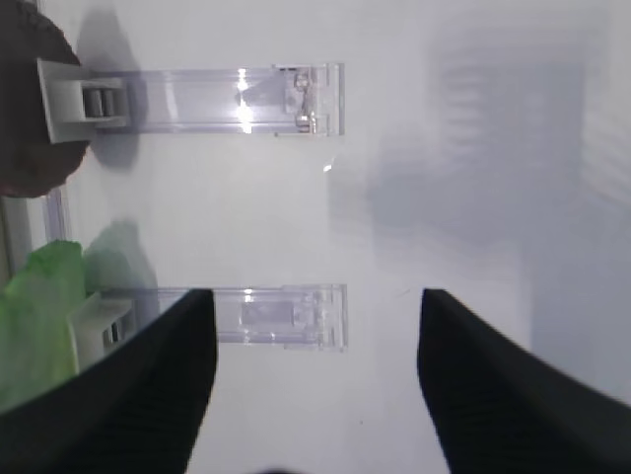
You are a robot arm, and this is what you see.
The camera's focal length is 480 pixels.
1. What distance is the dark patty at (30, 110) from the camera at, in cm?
Roughly 21.7 centimetres from the viewpoint.
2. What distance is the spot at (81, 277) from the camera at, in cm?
Roughly 26.3 centimetres from the viewpoint.
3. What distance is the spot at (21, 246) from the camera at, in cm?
Roughly 29.7 centimetres from the viewpoint.
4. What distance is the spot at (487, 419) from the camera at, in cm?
Roughly 8.0 centimetres from the viewpoint.
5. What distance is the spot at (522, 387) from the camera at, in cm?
Roughly 7.5 centimetres from the viewpoint.
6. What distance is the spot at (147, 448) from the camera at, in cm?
Roughly 7.8 centimetres from the viewpoint.
